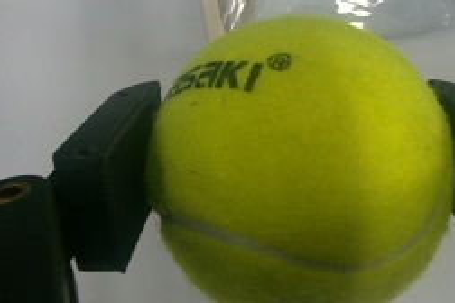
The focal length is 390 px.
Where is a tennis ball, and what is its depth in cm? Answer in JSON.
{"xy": [300, 156], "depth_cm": 6.8}
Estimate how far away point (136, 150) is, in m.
0.082
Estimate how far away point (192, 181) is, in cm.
7.4
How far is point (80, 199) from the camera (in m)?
0.071
